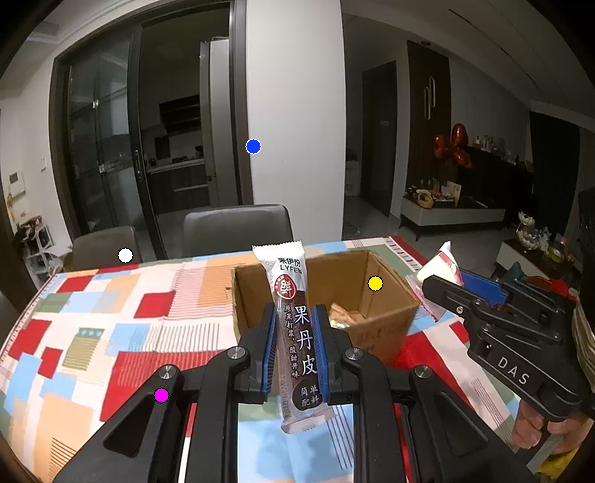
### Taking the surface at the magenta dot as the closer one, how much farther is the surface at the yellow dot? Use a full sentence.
Compared with the surface at the magenta dot, the surface at the yellow dot is farther from the lens by 31.6cm.

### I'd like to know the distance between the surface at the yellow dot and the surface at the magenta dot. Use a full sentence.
As the crow flies, the surface at the yellow dot to the surface at the magenta dot is 36.2cm.

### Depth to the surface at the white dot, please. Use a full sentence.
From the viewpoint of this photo, the surface at the white dot is 64.4cm away.

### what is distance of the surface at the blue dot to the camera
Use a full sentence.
From where the picture was taken, the surface at the blue dot is about 120.6cm away.

